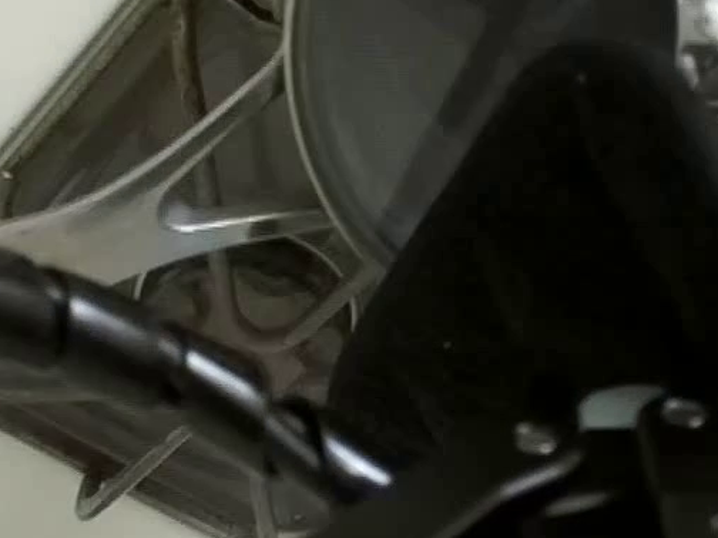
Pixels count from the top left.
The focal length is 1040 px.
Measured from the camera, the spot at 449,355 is 6 inches away.
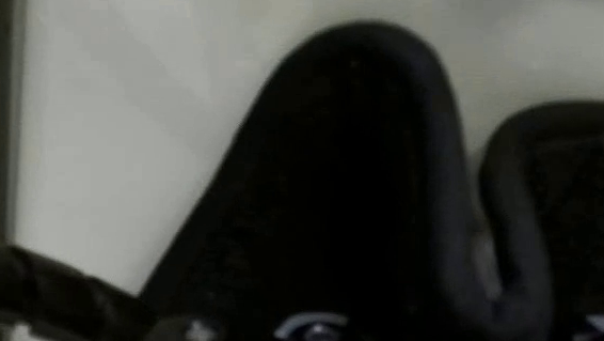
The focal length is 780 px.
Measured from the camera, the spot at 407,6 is 5 inches away.
